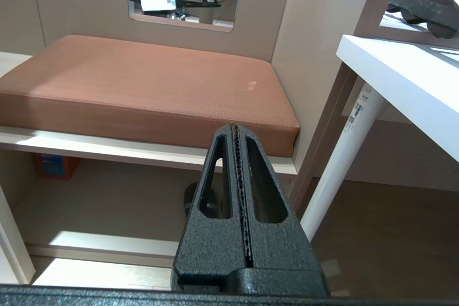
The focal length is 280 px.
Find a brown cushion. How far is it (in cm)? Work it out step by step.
Location: (152, 86)
Edges: (2, 76), (292, 109)
Span in pixels = √((292 − 2)² + (109 − 76)²) = 292 px
Physical span ≈ 65.6 cm
Depth = focal length × physical span / span in pixels = 280 × 65.6 / 292 = 62.9 cm
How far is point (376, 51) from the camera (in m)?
0.383
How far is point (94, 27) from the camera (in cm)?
89.3
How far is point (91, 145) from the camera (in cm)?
60.7
